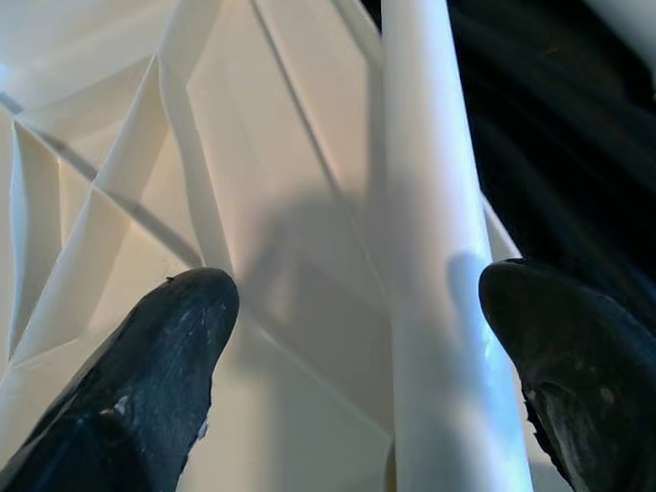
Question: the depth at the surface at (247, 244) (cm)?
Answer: ~20.5 cm

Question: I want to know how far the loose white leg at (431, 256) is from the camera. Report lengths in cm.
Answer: ~13.1 cm

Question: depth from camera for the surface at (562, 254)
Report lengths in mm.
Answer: ~202 mm

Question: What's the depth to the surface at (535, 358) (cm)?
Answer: ~8.0 cm

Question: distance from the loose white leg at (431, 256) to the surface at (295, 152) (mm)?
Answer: ~118 mm

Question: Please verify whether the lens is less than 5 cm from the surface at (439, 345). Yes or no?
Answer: no

